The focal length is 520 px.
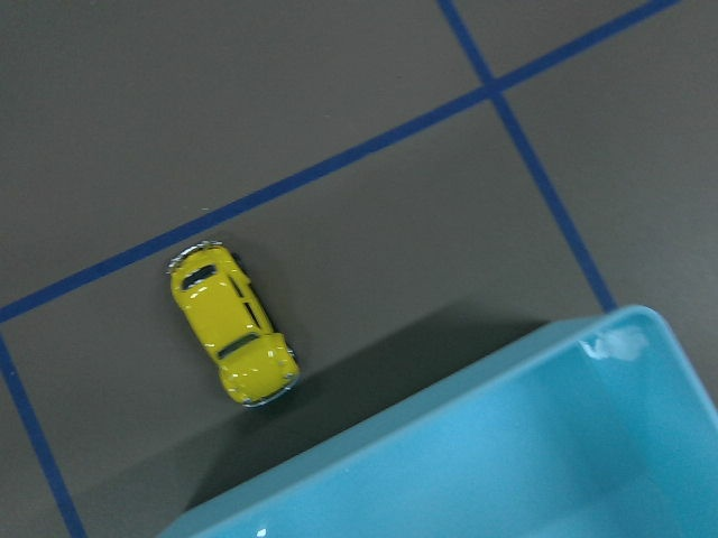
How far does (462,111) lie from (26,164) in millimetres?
297

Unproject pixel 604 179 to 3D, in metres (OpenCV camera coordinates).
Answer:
(0.166, -0.059, 0.350)

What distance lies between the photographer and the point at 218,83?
35.3cm

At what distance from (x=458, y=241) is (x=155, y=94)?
0.748ft

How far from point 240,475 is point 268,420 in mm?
39

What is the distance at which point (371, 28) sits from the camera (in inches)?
14.03

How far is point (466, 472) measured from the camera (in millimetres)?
332

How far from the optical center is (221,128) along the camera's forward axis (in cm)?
35.0

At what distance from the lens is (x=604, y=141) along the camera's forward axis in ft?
1.154

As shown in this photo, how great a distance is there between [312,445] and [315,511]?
4.0 cm

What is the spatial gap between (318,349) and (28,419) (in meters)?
0.197

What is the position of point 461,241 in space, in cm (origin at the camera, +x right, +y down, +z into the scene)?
(6.8, -1.7, 34.5)

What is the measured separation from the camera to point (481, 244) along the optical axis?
0.345m

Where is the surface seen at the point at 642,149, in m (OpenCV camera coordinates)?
(0.193, -0.080, 0.351)

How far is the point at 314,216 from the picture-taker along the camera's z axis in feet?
1.134

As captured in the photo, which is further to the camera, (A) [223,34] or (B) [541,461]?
(A) [223,34]

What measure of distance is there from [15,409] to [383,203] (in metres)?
0.279

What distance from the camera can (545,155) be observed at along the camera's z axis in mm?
350

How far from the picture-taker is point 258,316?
1.042 feet
